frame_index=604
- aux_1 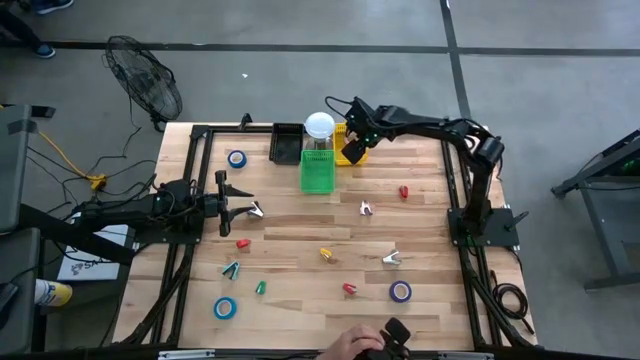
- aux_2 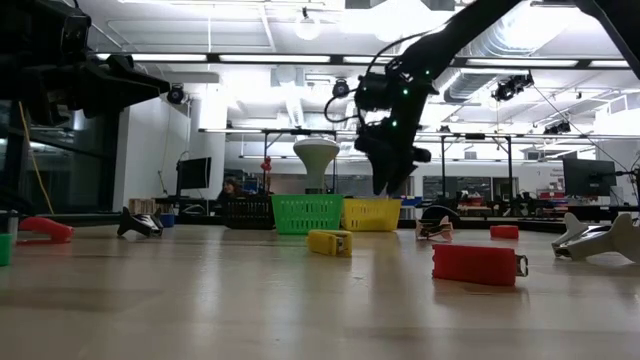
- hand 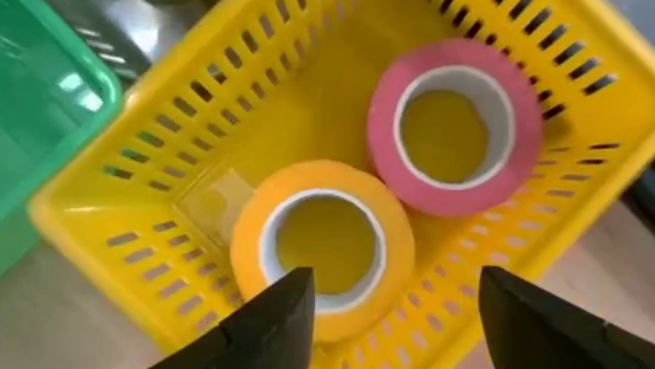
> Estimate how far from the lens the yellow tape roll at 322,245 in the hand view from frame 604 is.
172 mm
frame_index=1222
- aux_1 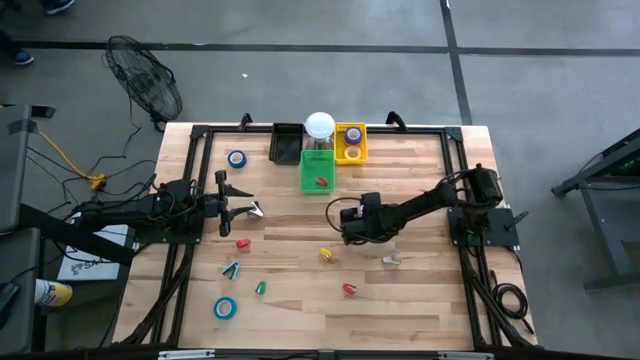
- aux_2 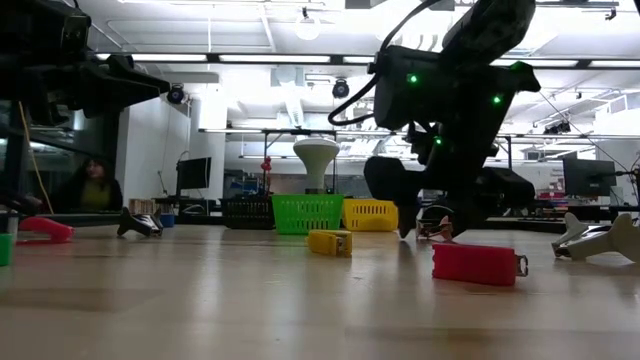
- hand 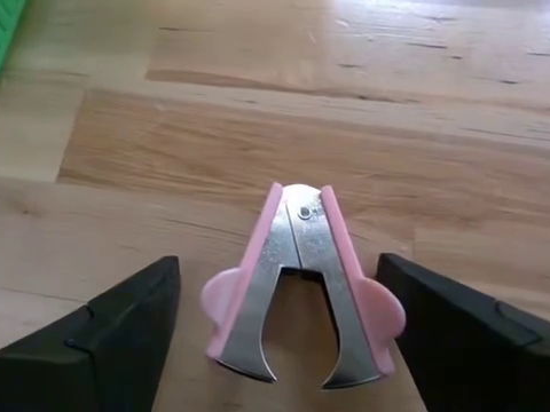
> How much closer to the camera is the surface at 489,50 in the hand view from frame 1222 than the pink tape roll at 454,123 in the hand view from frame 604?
43 mm
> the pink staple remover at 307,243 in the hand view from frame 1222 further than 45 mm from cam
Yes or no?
Yes
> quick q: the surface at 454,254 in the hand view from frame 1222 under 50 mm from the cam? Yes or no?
No
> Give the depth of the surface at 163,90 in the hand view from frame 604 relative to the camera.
126 mm
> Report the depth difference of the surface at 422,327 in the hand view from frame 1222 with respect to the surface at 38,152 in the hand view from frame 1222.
-33 mm
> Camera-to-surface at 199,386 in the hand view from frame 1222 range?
99 mm
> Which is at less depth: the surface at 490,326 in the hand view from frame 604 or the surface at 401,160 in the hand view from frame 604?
The surface at 490,326 in the hand view from frame 604
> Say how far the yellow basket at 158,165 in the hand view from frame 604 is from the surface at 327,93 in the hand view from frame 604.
66 mm
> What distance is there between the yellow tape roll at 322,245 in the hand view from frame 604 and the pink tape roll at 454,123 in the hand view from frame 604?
69 mm
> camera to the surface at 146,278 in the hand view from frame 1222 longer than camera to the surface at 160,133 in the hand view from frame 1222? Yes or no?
No
